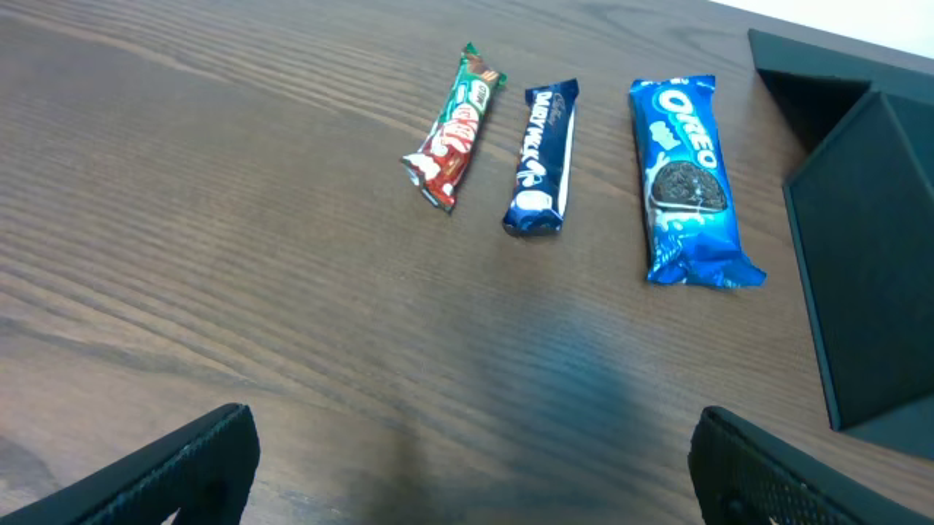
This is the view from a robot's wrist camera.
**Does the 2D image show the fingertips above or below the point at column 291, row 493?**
In the 2D image, the fingertips are above the point at column 291, row 493.

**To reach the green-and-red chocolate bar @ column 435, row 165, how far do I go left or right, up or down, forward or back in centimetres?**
Relative to the jaws and in their own frame, the green-and-red chocolate bar @ column 435, row 165 is 1.9 centimetres to the left, 0.5 centimetres up and 19.1 centimetres forward.

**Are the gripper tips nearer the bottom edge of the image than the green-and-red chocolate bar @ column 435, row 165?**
Yes.

